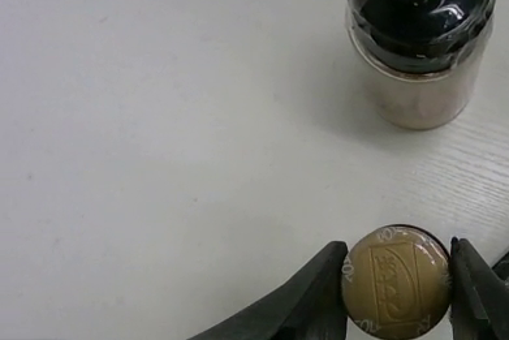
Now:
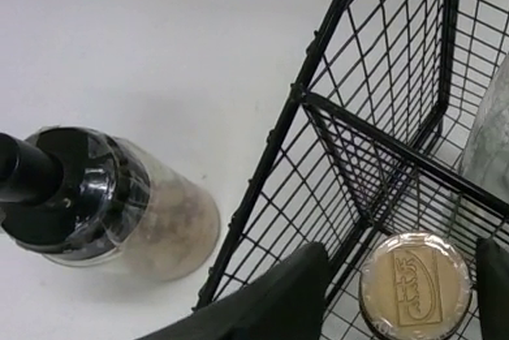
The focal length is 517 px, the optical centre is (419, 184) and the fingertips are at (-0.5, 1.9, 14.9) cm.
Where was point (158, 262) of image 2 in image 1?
[422, 105]
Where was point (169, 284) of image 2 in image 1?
[403, 134]
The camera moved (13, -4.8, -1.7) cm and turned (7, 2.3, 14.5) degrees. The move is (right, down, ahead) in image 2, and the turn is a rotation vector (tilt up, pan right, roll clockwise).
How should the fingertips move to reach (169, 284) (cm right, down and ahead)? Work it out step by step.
Same point in image 1: (403, 134)
Lens distortion: small
Corrected for the turn = (403, 134) rotated by (-7, -2.3, -14.5) degrees = (378, 205)
Disparity in x = 378 − 169 = 209 px
Pixels from centre = 378 − 419 = -41 px
Depth = (focal length × move right − pixels from centre × move ahead) / disparity = (517 × 13 − (-41) × (-1.7)) / 209 = (6721 − 69.7) / 209 = 6651.3 / 209 = 31.8 cm
Right of the camera = (x − centre x) × depth / focal length = (169 − 419) × 31.8 / 517 = -15.4 cm
Down from the camera = (y − centre y) × depth / focal length = (284 − 184) × 31.8 / 517 = 6.2 cm
From the fingertips = (right, down, depth) − fingertips = (-15.4, 6.2, 31.8) − (-0.5, 1.9, 14.9) = (-14.9, 4.3, 16.9) cm
Is that point where the fingertips would close? no
